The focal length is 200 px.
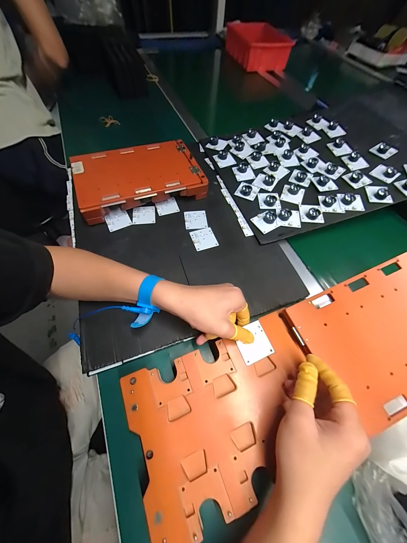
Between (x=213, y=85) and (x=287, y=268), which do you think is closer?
(x=287, y=268)

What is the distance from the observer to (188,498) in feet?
0.670

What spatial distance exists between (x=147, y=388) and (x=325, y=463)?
190 millimetres

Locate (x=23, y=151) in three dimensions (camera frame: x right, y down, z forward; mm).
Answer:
(-471, -313, 529)

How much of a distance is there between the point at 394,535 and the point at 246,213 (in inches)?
17.50

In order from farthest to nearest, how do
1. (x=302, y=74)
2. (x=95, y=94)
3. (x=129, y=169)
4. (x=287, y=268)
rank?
(x=302, y=74) > (x=95, y=94) > (x=129, y=169) > (x=287, y=268)

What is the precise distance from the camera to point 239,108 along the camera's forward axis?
1.051 meters

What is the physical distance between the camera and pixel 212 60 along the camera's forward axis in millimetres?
1062

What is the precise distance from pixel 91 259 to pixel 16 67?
638 millimetres

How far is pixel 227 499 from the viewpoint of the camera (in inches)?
8.07

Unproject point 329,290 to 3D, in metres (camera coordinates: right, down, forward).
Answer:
(0.181, 0.027, 0.289)

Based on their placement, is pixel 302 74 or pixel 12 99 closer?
pixel 12 99

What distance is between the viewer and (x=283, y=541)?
0.160 meters

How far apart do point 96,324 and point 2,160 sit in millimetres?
602

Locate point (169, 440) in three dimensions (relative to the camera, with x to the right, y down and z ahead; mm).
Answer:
(-38, 189, 226)

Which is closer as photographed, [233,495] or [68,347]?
[233,495]

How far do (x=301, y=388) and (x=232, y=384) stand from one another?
82 millimetres

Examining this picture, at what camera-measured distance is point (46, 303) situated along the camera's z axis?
3.406 ft

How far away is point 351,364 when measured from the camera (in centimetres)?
25.3

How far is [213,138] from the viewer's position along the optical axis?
1.672ft

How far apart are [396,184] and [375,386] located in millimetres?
428

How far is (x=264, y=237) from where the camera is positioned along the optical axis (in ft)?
1.281

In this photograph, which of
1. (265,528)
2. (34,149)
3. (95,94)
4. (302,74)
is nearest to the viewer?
(265,528)
